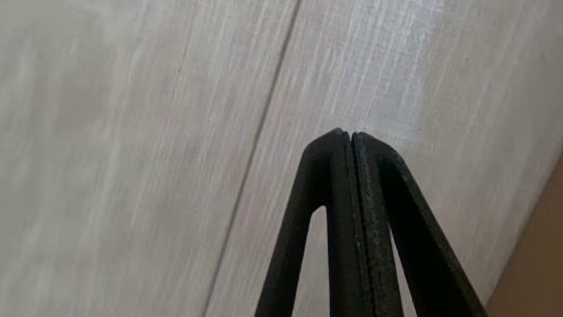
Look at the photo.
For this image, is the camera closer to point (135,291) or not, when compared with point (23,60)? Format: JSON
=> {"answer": false}
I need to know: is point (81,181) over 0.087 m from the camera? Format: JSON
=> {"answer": true}
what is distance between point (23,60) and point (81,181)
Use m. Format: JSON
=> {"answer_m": 0.037}
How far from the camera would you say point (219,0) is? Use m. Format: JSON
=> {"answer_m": 0.180}
